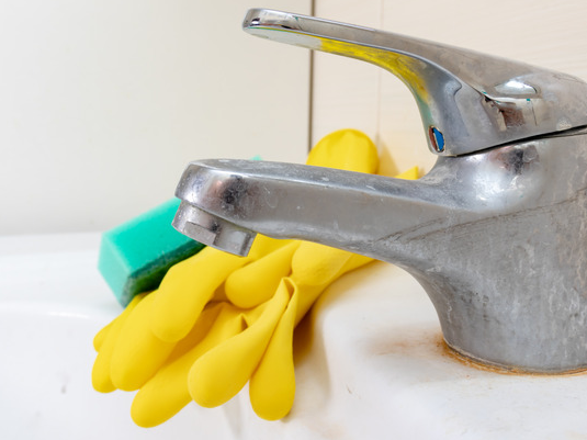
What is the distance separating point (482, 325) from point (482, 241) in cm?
4

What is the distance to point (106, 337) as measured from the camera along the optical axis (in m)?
0.33

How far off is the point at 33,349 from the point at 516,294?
1.14 ft

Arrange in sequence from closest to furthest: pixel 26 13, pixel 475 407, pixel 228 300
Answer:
pixel 475 407 < pixel 228 300 < pixel 26 13

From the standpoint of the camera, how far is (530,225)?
223 mm

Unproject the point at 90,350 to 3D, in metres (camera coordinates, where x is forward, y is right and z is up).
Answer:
(0.41, -0.14, -0.09)

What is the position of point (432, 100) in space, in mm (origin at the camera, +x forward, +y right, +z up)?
(228, 54, 46)

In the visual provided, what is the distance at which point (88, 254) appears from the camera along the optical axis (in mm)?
535

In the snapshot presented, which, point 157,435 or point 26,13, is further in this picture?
point 26,13

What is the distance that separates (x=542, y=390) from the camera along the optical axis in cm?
22

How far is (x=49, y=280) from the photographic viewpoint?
1.60 feet

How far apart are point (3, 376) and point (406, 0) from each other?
418 millimetres

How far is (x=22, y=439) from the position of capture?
1.31ft

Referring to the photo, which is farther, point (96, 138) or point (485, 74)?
point (96, 138)

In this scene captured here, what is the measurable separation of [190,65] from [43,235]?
244mm

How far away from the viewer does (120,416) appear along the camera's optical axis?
1.23ft

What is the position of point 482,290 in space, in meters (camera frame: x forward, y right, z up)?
(0.23, 0.07, -0.03)

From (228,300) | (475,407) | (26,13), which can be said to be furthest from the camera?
(26,13)

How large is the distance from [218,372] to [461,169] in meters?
0.13

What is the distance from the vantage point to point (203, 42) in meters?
0.64

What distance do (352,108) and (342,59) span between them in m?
0.06

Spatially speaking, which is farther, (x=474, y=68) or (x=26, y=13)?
(x=26, y=13)

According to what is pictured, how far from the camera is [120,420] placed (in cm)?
37
